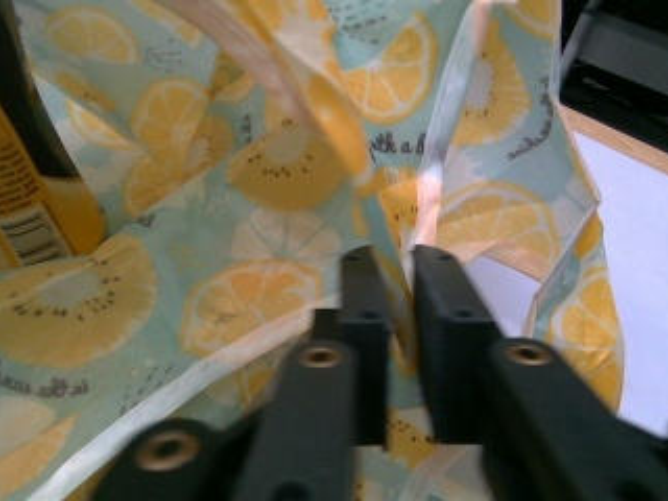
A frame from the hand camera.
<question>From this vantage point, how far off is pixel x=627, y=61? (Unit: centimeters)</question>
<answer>135.0 cm</answer>
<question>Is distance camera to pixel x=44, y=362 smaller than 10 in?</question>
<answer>yes</answer>
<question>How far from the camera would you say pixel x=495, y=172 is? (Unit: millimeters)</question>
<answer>178 mm</answer>
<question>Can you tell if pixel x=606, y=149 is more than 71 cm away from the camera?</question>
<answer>no</answer>
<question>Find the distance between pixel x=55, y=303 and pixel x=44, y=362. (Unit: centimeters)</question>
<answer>1.9 cm</answer>
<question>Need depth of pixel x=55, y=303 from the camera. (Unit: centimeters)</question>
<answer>15.4 cm</answer>
